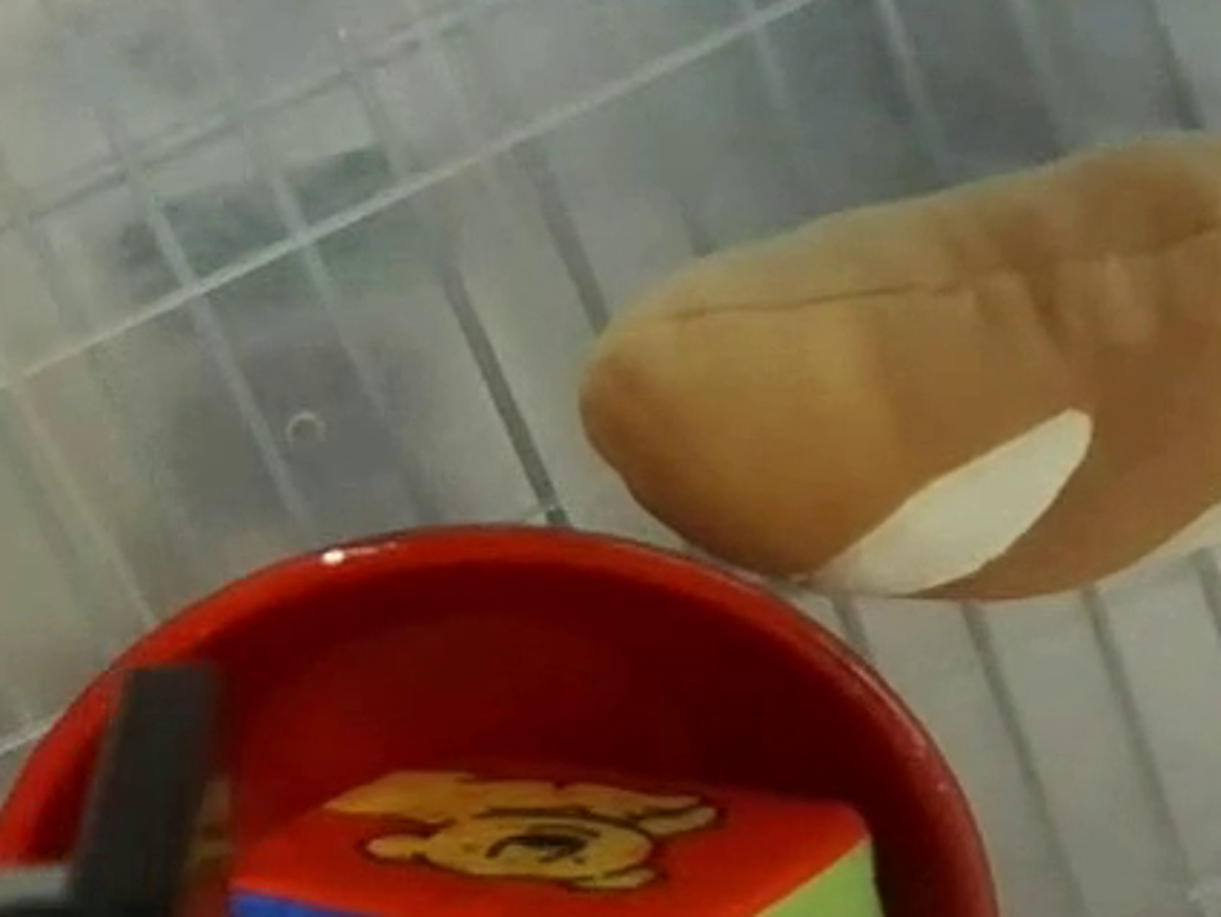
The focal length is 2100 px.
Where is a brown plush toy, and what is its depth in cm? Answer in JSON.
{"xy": [1010, 385], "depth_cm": 32.7}
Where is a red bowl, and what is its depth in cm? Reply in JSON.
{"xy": [474, 643], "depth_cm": 34.3}
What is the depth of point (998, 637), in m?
0.377
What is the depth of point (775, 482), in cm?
33.3
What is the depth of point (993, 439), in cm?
32.8
